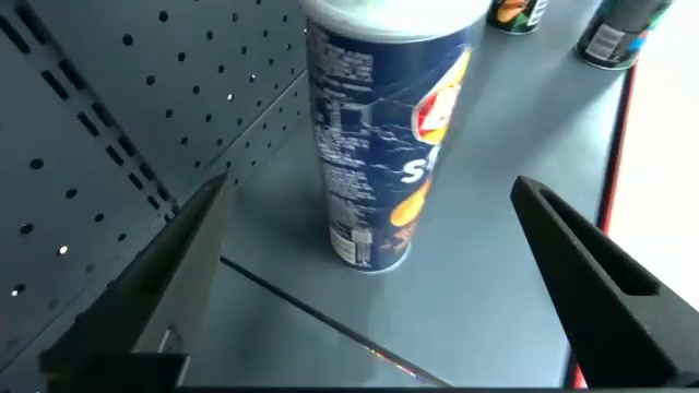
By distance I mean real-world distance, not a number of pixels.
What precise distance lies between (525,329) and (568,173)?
163mm

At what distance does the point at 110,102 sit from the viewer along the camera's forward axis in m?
0.200

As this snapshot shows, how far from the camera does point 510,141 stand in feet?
1.187

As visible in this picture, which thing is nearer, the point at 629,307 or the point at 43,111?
the point at 629,307

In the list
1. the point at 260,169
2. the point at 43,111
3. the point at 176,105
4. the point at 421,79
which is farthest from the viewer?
the point at 260,169

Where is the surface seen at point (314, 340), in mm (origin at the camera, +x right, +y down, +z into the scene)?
(-25, 96, 256)

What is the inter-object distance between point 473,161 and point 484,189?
0.114 ft

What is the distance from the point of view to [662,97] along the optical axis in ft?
1.304

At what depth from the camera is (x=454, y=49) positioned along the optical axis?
0.132m

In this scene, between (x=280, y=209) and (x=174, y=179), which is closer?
(x=174, y=179)

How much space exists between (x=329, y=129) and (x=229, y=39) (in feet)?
0.467

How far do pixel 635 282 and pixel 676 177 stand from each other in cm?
34.6

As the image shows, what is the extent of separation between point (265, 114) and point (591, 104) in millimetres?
346

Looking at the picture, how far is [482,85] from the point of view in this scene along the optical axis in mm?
415

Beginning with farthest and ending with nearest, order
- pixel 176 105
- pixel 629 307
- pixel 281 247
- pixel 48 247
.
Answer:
pixel 281 247, pixel 176 105, pixel 48 247, pixel 629 307

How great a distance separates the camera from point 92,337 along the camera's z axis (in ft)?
0.222

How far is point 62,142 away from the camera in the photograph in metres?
0.188

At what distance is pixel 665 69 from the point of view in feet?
1.400

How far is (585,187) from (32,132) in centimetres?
39.8

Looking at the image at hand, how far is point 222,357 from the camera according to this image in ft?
0.821

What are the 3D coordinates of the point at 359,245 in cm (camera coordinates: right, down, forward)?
(0.7, 2.8, 25.0)

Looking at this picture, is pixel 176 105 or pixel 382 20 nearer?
pixel 382 20

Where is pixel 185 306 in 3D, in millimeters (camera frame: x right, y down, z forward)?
(-40, 24, 87)
